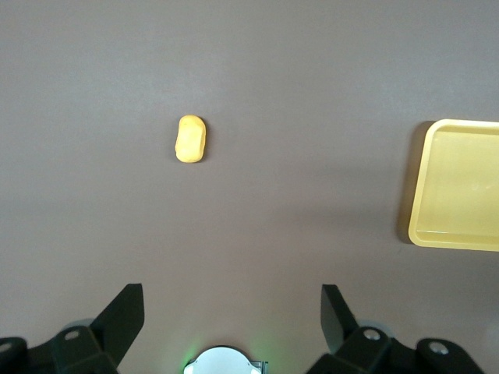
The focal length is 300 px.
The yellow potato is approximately 2.0 inches in width.
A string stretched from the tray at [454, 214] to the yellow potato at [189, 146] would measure 22.4 inches.
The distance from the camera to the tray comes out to 25.0 inches.
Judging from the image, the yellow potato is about 3.6 inches long.
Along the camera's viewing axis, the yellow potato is 22.7 inches out.
